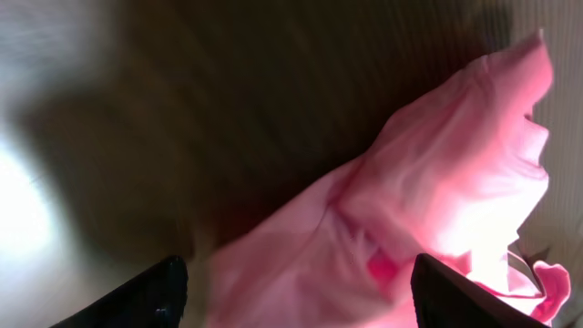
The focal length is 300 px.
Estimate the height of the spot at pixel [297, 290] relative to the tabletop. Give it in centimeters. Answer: 1.8cm
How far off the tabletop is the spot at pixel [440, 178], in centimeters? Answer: 1.9cm
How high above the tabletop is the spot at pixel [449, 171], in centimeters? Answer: 2.0cm
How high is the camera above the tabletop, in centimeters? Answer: 8.1cm
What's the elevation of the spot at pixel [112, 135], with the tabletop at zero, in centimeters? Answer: 0.0cm
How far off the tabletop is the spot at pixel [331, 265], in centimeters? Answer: 1.7cm
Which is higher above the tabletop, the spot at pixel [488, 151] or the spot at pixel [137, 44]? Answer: the spot at pixel [488, 151]
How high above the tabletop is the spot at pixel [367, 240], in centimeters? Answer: 1.7cm
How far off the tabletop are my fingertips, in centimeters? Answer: 2.1cm
